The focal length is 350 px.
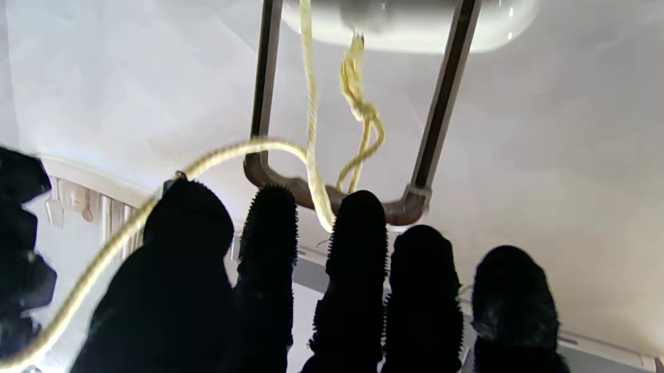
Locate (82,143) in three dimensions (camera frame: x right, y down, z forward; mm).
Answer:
(-434, -74, 623)

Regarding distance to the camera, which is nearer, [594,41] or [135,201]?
[594,41]

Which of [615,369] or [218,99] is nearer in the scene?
[615,369]

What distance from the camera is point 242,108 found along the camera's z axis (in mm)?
531

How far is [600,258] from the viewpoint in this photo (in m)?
0.37

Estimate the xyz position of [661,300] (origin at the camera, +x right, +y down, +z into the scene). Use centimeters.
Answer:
(34.7, 11.9, 35.8)

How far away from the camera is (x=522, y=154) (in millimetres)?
384

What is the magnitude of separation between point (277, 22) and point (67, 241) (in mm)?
679

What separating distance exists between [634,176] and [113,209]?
0.74m

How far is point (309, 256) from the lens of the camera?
1.659 feet

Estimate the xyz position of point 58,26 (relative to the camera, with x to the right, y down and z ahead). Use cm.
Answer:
(-46.9, -27.4, 62.4)

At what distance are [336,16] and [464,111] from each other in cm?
22.5

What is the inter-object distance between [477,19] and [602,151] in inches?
11.02

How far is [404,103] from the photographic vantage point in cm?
41.7

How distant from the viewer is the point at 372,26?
22.0 centimetres

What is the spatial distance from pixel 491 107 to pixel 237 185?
1.184 ft

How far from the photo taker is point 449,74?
0.611 ft

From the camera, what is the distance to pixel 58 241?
67.1 centimetres

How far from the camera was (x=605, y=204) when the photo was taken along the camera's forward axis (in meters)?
0.37

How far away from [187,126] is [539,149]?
19.19 inches
